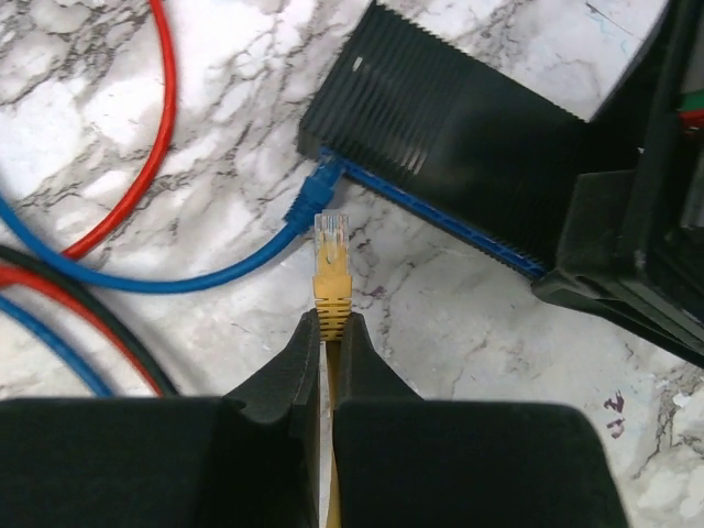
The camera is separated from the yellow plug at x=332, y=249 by 14.5 centimetres.
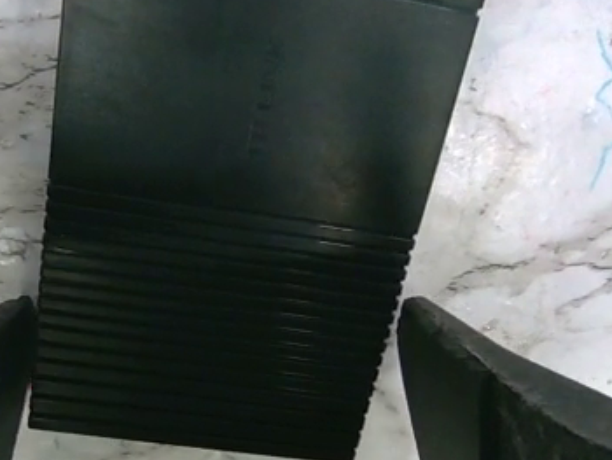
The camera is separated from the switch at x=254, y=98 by 11.1 centimetres.
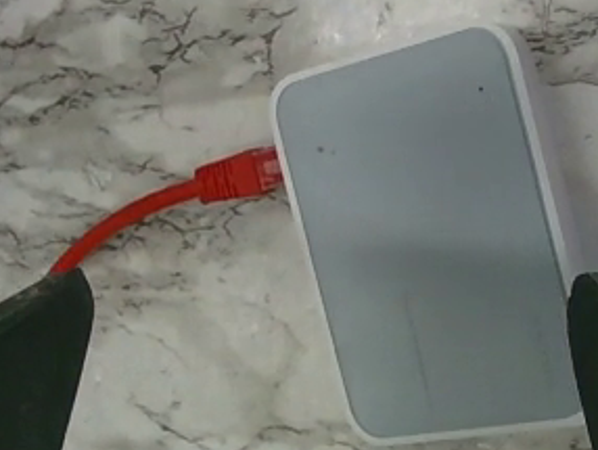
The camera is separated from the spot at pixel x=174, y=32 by 25.9 centimetres.
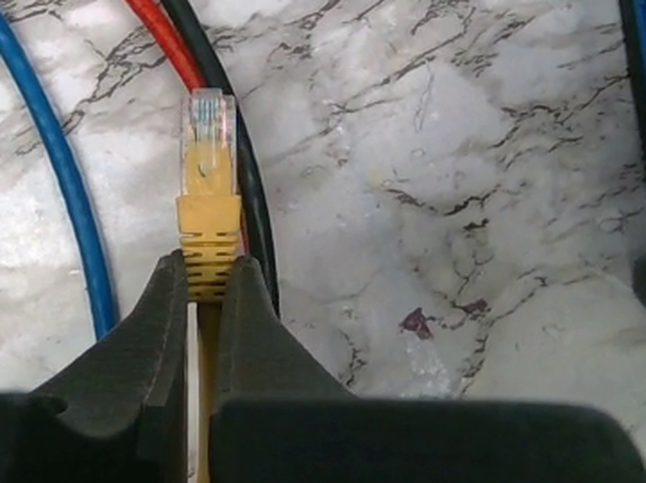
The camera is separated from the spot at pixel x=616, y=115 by 20.5 centimetres.
